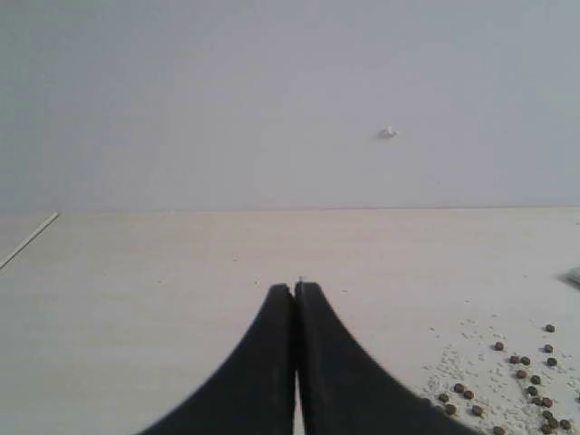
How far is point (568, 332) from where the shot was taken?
1.473 ft

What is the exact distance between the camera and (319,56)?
619 mm

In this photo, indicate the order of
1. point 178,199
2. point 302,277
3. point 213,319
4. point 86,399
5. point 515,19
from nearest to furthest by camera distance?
point 86,399 < point 213,319 < point 302,277 < point 515,19 < point 178,199

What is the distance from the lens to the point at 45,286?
1.781ft

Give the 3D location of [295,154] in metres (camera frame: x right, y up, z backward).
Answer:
(0.012, 0.066, -0.688)

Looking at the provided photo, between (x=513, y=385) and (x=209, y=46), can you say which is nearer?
(x=513, y=385)

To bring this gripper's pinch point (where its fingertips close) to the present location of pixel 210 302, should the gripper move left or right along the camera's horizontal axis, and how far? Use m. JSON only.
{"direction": "left", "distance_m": 0.090}

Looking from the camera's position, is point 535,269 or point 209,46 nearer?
point 535,269

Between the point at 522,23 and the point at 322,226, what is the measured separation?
0.385 meters

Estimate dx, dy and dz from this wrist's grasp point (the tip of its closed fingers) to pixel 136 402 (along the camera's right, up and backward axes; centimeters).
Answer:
(-13.0, -14.1, -26.0)

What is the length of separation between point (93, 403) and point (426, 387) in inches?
11.14

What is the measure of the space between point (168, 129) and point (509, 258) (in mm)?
507

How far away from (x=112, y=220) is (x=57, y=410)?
376mm

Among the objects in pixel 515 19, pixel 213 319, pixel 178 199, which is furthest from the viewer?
pixel 178 199

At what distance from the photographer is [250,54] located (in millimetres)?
618

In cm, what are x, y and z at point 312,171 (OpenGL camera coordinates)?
(3.8, 4.0, -70.1)

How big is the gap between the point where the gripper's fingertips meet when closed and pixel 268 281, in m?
0.430

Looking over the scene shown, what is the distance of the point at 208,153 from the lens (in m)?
0.688

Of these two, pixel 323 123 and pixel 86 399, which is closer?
pixel 86 399

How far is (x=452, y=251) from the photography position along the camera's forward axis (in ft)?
1.967

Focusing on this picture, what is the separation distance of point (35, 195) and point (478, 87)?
2.295ft

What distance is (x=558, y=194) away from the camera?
71.3 cm

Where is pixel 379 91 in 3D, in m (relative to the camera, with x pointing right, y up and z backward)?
(0.130, 0.152, -0.640)

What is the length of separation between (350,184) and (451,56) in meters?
0.233

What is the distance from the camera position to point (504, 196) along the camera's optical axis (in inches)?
28.15

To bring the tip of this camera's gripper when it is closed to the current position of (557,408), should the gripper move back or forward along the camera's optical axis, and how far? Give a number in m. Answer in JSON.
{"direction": "forward", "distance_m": 0.243}

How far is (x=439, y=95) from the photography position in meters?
0.642
